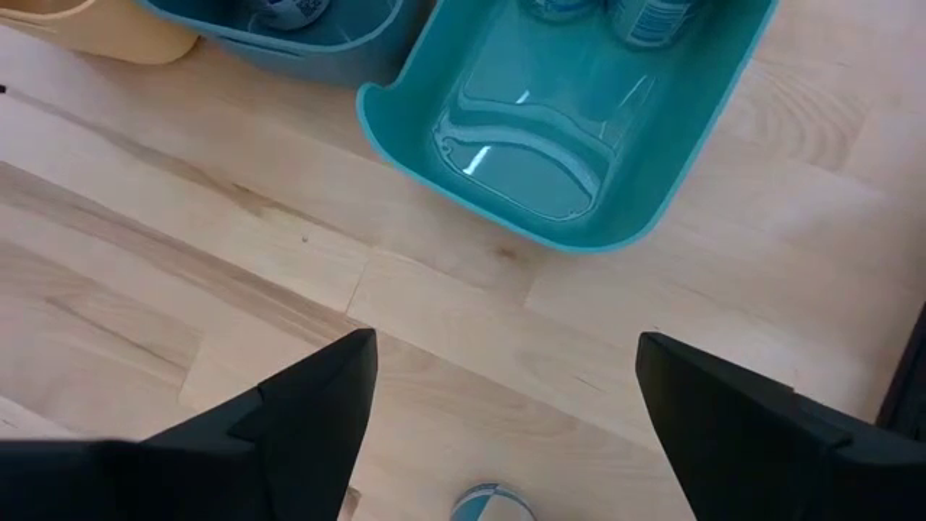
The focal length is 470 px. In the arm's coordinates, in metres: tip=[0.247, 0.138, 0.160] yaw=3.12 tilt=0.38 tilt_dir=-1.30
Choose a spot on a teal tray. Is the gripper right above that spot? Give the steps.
Teal tray: pixel (547, 122)
Going straight down, the gripper lands at: (516, 296)
Offset right in the picture ≈ 0.019 m
Offset up in the picture ≈ 0.103 m
Picture right, in the arm's axes = (cos(yaw), sin(yaw)) = (cos(3.12), sin(3.12)) = (-1.000, 0.022)
Picture up, in the arm's axes = (-sin(yaw), cos(yaw)) = (-0.022, -1.000)
Move = offset right × picture right + offset up × picture up = 0.019 × (-1.000, 0.022) + 0.103 × (-0.022, -1.000) = (-0.021, -0.103) m
New position = tip + move = (0.247, 0.138) + (-0.021, -0.103) = (0.226, 0.035) m
Length of the move = √((-0.021)² + (-0.103)²) = 0.105 m
Lined up (within 0.02 m)? 0.105 ≥ 0.02, so no
